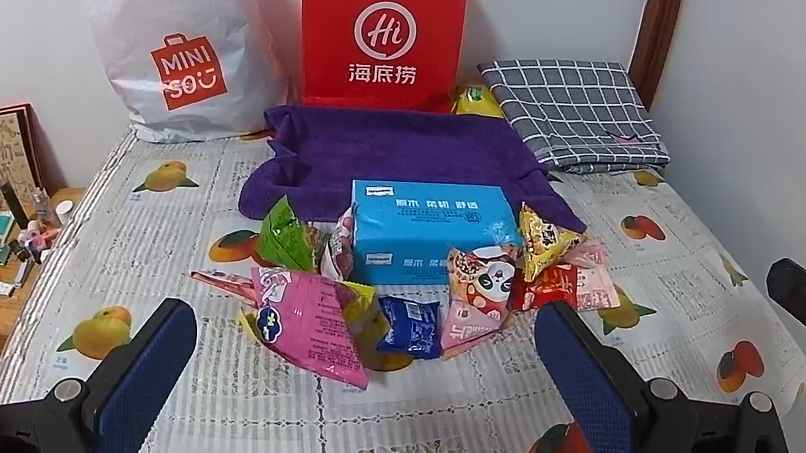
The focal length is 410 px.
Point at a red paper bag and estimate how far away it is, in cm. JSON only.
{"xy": [382, 12], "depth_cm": 50.7}
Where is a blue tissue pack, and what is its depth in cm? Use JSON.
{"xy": [408, 227], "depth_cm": 34.8}
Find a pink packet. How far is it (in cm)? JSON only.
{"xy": [301, 325], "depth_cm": 25.9}
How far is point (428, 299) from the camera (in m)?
0.355
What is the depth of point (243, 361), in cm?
28.6
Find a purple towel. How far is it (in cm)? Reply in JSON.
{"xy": [324, 149], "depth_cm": 54.7}
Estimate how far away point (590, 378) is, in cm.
7.4
